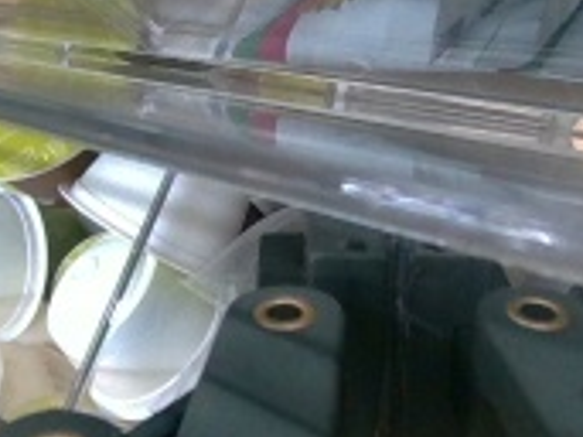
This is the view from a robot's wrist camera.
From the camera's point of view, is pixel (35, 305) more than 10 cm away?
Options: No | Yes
Yes
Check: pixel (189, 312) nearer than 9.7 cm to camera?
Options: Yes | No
No
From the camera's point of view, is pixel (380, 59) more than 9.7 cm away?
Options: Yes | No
Yes
